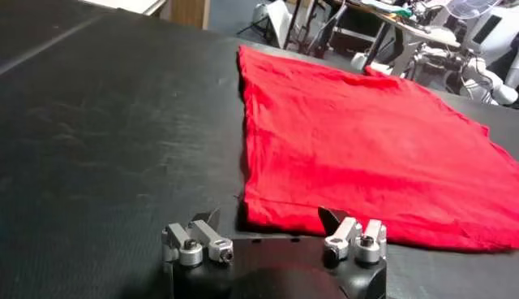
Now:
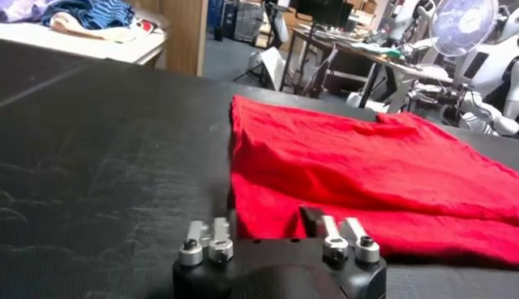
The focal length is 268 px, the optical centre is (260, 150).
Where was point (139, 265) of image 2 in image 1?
[170, 181]
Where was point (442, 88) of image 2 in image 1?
[448, 53]
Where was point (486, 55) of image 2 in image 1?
[499, 19]
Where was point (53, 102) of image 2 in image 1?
[79, 51]
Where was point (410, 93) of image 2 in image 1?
[416, 57]
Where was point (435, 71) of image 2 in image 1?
[444, 34]
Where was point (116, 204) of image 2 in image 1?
[148, 138]
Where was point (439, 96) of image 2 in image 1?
[444, 61]
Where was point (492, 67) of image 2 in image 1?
[503, 32]
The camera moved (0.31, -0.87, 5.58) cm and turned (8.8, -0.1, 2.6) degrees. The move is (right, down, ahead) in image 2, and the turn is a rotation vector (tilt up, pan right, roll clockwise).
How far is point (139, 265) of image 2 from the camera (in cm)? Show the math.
Match in image 1: (170, 181)
Lens distortion: small
Without the rotation = (170, 181) rotated by (-8.8, 0.1, -2.6) degrees = (170, 228)
Parallax in y = 228 − 265 = -37 px
Pixels from centre = 228 − 150 = 78 px
Depth = (focal length × move down − pixels from centre × move ahead) ÷ parallax = (268 × (-0.87) − 78 × 5.58) ÷ (-37) = (-233.16 − 435.24) ÷ (-37) = -668.4 ÷ (-37) = 18.1 cm
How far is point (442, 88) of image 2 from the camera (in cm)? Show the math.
Match in image 1: (448, 53)
Lens distortion: small
Without the rotation = (448, 53) rotated by (-8.8, 0.1, -2.6) degrees = (437, 89)
Parallax in x = 437 − 442 = -5 px, too small to triangulate
Depth by eye ≈ 169.3 cm
